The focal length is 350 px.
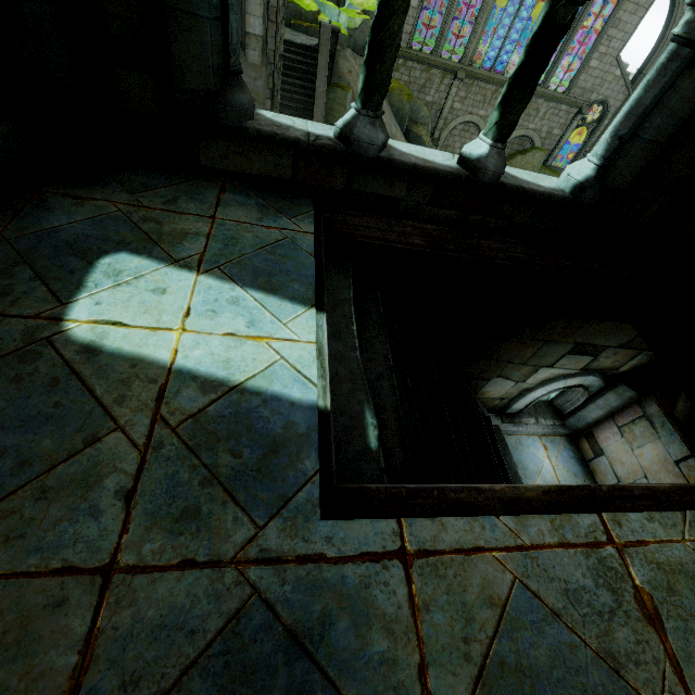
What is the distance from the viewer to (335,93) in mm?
17641

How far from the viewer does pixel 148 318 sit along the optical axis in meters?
1.62

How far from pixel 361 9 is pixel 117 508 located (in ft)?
88.2

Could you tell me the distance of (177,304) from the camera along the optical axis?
171cm

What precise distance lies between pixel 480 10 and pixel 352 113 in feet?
97.1

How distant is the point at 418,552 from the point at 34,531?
1.24 meters

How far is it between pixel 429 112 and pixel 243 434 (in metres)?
30.5

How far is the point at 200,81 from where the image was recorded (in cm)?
206

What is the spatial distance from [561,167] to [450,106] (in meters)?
12.7

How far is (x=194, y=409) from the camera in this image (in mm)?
1398

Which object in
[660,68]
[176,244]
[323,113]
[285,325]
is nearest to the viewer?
[285,325]

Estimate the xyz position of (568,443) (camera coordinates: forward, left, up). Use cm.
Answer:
(580, -369, -161)

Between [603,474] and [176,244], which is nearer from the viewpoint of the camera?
[176,244]

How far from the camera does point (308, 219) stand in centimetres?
242

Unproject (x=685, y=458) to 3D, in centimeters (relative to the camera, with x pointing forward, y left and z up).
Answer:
(436, -424, -140)

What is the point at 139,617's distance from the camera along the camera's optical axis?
0.99m

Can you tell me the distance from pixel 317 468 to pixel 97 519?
73 cm

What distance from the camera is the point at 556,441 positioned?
578 cm

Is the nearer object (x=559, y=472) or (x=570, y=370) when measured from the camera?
(x=570, y=370)

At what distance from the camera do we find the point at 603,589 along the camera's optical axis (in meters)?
1.33

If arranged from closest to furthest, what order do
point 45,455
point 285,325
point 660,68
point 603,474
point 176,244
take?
point 45,455, point 285,325, point 176,244, point 660,68, point 603,474

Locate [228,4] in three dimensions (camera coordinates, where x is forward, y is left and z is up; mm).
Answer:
(1860, 637, 1834)

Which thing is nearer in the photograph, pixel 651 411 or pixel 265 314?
pixel 265 314
